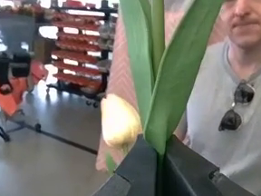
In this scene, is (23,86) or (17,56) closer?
(17,56)

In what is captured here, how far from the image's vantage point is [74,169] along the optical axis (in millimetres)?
2300

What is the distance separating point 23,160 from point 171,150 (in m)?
2.497

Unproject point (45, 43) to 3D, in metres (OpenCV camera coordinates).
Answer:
(-1.069, -0.690, 3.713)

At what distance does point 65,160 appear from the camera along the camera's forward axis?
2428mm

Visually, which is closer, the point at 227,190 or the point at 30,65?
the point at 227,190

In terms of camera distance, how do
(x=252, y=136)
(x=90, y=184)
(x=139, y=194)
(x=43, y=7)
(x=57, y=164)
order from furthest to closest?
(x=43, y=7) > (x=57, y=164) > (x=90, y=184) > (x=252, y=136) > (x=139, y=194)

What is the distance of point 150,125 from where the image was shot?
10.1cm

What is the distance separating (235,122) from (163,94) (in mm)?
621

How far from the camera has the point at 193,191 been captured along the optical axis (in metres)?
0.065

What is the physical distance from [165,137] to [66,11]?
3773mm

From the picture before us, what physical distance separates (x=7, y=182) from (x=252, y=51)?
194.5 centimetres

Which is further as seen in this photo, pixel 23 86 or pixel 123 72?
pixel 23 86

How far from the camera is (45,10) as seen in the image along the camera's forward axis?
366.9cm

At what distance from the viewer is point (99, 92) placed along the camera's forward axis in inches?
143.18

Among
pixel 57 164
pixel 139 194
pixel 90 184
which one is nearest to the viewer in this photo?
pixel 139 194

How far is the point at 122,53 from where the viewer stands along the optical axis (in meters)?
2.129

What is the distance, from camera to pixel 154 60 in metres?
0.103

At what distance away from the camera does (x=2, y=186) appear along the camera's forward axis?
6.616 ft

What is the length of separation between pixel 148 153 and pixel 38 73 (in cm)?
302.1

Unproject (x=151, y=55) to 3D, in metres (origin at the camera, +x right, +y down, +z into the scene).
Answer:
(0.007, -0.015, 0.103)

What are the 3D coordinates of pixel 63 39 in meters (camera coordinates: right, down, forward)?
(-0.852, -0.737, 3.722)
